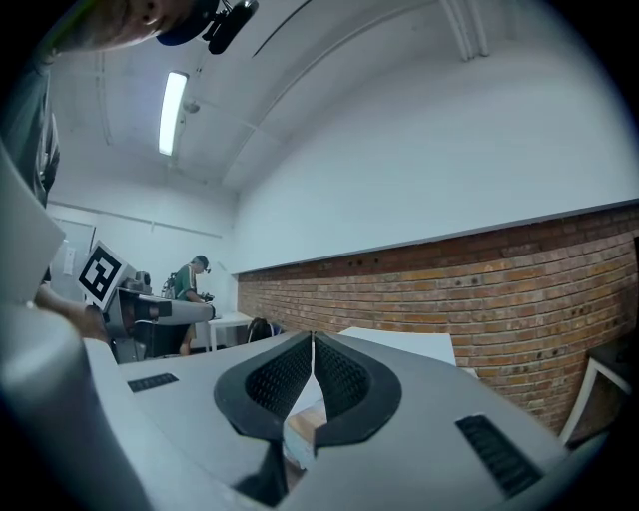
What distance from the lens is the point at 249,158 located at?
1977 mm

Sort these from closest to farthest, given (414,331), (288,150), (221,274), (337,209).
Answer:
(414,331)
(337,209)
(288,150)
(221,274)

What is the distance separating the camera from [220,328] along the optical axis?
7.213 feet

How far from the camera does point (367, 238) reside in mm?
865

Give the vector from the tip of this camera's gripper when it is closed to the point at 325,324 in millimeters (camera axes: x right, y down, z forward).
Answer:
(65, 497, 1007)

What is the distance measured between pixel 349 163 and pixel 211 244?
2536mm

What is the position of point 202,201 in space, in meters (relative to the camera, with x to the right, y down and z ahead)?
(-2.124, -0.978, 2.268)

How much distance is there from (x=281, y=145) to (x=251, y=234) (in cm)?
129.9

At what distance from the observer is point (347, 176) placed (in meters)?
1.024

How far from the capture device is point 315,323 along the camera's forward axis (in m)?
1.187

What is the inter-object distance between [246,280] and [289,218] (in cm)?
141.4

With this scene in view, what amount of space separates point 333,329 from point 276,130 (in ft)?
7.640

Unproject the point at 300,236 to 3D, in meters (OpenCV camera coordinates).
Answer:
(-0.160, -0.160, 1.282)

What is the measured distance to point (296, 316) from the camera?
4.433 feet

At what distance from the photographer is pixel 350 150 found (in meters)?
1.036

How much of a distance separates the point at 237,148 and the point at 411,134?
2.314 meters

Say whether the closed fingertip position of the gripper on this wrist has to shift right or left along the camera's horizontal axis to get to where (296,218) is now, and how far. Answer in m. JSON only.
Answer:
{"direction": "left", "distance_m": 0.200}

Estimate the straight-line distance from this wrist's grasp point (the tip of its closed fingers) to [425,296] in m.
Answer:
0.856

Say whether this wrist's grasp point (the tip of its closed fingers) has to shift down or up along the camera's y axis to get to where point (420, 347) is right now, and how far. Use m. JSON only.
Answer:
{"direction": "down", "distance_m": 0.262}

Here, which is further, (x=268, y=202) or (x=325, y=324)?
(x=268, y=202)

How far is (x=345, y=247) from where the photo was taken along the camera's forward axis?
0.958 meters

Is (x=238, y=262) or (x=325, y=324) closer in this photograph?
(x=325, y=324)

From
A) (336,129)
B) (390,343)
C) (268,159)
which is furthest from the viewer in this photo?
(268,159)

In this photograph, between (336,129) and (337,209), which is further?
(336,129)

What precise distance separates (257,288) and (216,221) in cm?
157.8

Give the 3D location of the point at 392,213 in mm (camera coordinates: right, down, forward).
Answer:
(417, -233, 781)

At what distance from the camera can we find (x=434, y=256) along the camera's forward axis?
0.702 m
